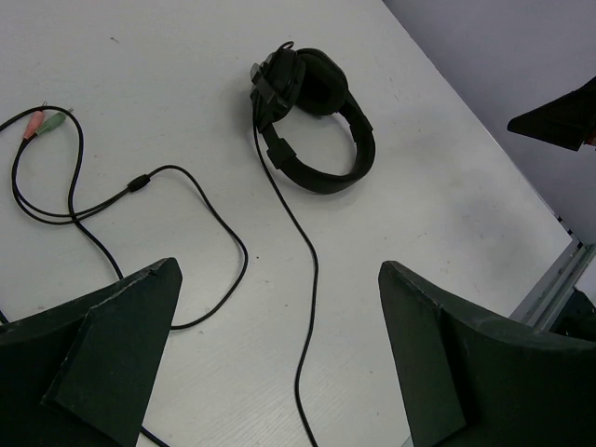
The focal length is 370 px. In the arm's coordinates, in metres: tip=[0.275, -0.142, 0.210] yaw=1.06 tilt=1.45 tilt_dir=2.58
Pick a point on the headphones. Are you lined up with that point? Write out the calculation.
Headphones: pixel (303, 78)
Where the gripper would land, going straight down: (186, 360)
Offset right in the picture ≈ 0.076 m
Offset up in the picture ≈ 0.327 m
Picture right, in the arm's axes = (cos(yaw), sin(yaw)) = (cos(1.06), sin(1.06)) = (0.489, 0.872)
Picture up, in the arm's axes = (-sin(yaw), cos(yaw)) = (-0.872, 0.489)
Move = offset right · picture right + offset up · picture up = 0.076 · (0.489, 0.872) + 0.327 · (-0.872, 0.489) = (-0.248, 0.226) m
Goal = tip + move = (0.275, -0.142) + (-0.248, 0.226) = (0.027, 0.084) m
Distance to move = √((-0.248)² + 0.226²) = 0.336 m
Lined up (within 0.02 m)? 0.336 ≥ 0.02, so no
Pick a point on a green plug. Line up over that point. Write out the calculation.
Green plug: pixel (57, 120)
Where the gripper would land, going straight down: (186, 360)
Offset right in the picture ≈ -0.156 m
Offset up in the picture ≈ 0.199 m
Picture right, in the arm's axes = (cos(yaw), sin(yaw)) = (cos(1.06), sin(1.06)) = (0.489, 0.872)
Picture up, in the arm's axes = (-sin(yaw), cos(yaw)) = (-0.872, 0.489)
Move = offset right · picture right + offset up · picture up = -0.156 · (0.489, 0.872) + 0.199 · (-0.872, 0.489) = (-0.250, -0.039) m
Goal = tip + move = (0.275, -0.142) + (-0.250, -0.039) = (0.025, -0.181) m
Distance to move = √((-0.250)² + (-0.039)²) = 0.253 m
Lined up before moving (within 0.02 m)? 0.253 ≥ 0.02, so no
